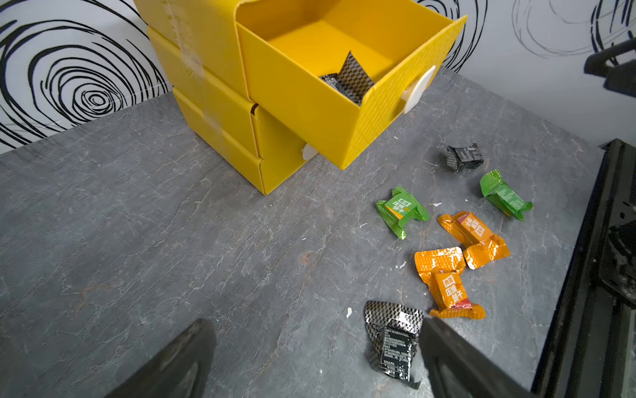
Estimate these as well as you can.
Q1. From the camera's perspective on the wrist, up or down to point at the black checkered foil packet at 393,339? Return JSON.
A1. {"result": "down"}

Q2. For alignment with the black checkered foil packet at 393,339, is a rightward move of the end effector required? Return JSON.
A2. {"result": true}

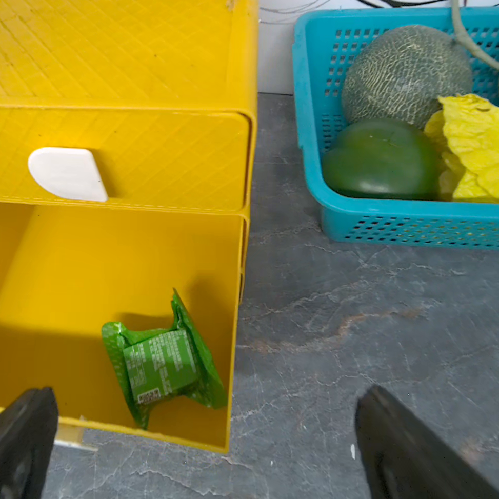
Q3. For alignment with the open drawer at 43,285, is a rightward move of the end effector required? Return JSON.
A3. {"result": false}

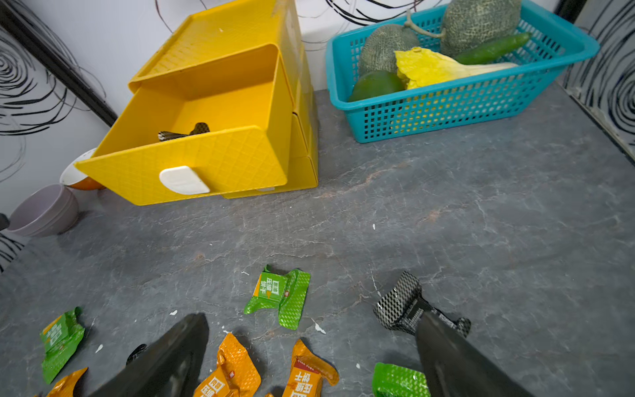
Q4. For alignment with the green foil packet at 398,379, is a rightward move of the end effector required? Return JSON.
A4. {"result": true}

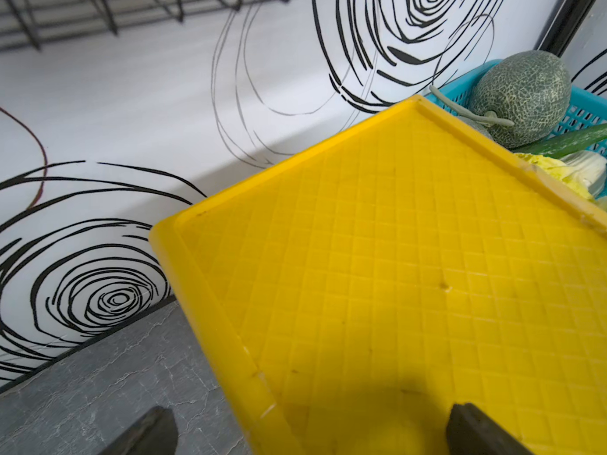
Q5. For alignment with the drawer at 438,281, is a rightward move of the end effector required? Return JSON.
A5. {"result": true}

